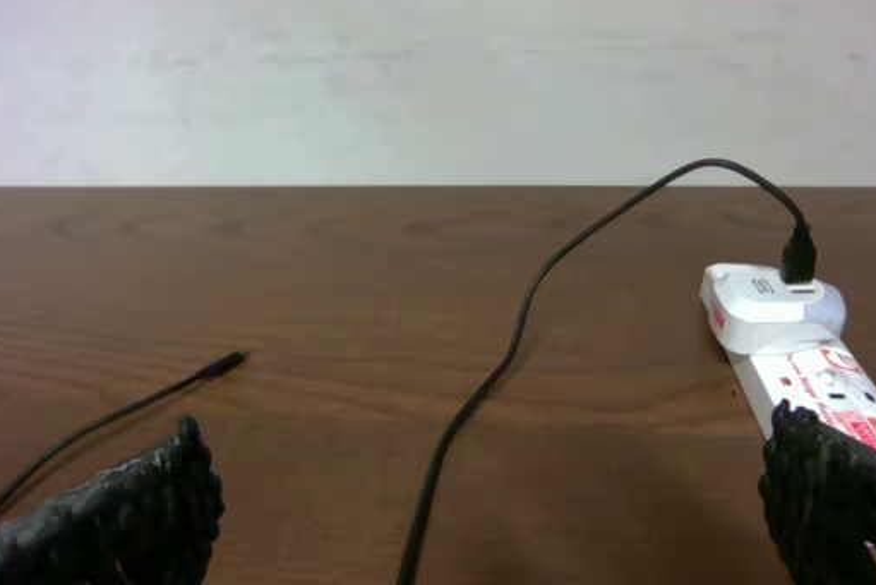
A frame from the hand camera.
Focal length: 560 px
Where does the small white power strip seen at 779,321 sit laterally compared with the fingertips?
I'd say 0.168 m right.
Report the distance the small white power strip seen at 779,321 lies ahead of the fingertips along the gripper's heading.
Estimated 0.202 m.
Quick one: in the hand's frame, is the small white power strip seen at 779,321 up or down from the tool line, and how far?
Go 0.083 m down.
